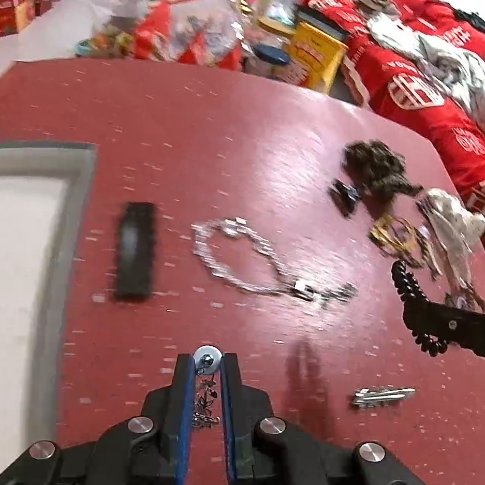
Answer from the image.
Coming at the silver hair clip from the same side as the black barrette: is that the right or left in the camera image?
Left.
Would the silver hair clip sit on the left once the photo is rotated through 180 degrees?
Yes.
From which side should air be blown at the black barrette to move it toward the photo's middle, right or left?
Left.
